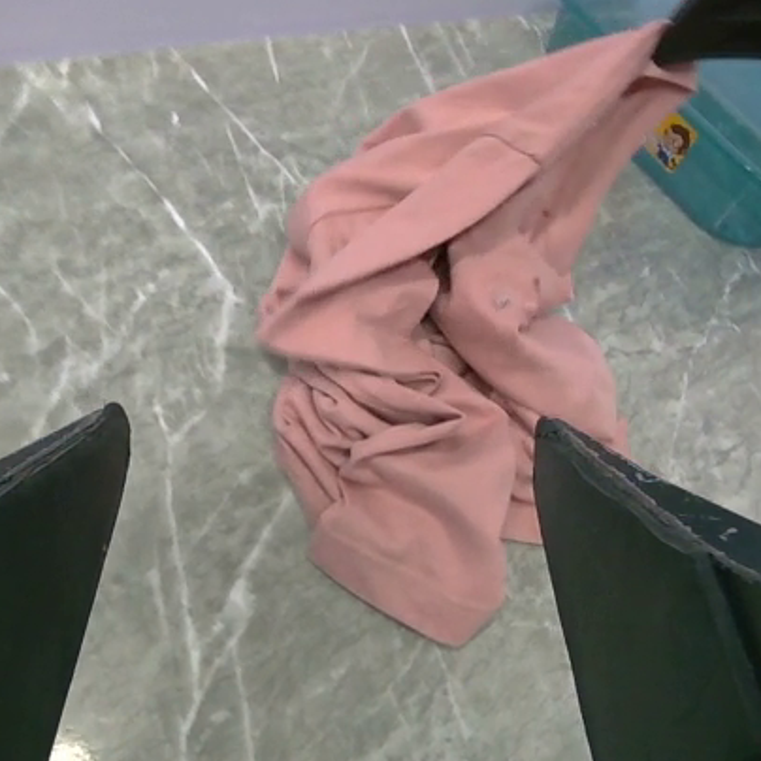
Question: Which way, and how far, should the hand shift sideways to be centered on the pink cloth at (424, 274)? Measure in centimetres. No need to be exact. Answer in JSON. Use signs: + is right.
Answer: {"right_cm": 4}

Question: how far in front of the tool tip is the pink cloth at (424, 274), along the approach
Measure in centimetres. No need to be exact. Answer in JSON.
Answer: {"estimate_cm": 22}

